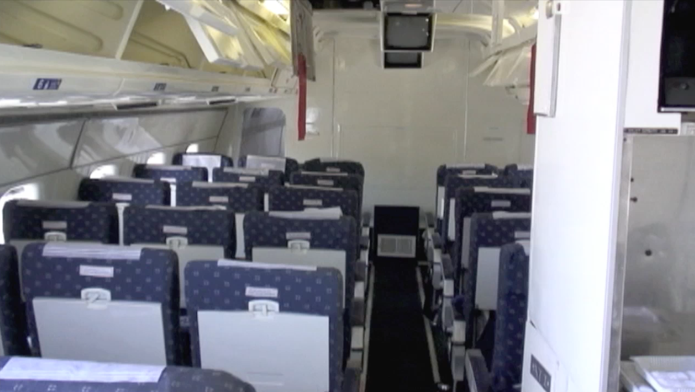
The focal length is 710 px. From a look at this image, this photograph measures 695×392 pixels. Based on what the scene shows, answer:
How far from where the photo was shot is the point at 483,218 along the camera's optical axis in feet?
14.8

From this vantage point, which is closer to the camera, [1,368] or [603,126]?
[1,368]

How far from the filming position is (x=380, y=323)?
7215 mm

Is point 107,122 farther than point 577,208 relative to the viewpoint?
Yes

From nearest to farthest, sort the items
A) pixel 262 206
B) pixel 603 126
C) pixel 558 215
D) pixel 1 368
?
pixel 1 368
pixel 603 126
pixel 558 215
pixel 262 206

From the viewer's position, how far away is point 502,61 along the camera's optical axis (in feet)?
24.2

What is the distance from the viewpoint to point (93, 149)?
6445 millimetres

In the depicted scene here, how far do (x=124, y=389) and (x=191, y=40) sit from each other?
14.0 feet

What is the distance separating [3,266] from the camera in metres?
3.17

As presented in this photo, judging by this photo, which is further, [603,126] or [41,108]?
[41,108]

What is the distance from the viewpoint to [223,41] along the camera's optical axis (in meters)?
4.31

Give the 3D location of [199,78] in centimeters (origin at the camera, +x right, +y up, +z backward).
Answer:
(-99, 79, -476)

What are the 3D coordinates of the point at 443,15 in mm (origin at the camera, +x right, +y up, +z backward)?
(1257, 2360, -9250)

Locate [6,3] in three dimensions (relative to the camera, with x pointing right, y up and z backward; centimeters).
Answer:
(-164, 93, -341)

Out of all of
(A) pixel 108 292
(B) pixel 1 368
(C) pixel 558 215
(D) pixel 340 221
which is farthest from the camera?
(D) pixel 340 221

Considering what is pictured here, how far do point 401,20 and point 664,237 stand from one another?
6509 mm

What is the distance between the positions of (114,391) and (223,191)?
4.36 meters

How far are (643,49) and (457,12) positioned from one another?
22.1 ft

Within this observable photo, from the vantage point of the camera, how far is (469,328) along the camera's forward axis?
486 centimetres

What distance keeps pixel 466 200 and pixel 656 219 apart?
10.9ft

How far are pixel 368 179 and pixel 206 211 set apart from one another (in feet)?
23.8

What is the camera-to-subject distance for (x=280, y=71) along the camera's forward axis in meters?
8.77

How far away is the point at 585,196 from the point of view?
84.4 inches
